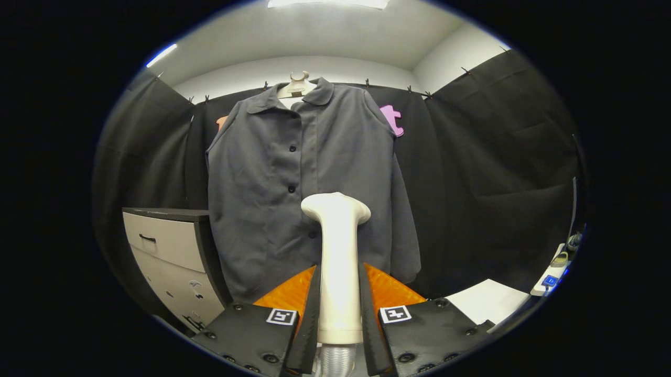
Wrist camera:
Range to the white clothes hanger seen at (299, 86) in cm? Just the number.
42.8
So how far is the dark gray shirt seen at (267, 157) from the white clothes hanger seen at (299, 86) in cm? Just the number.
30.5
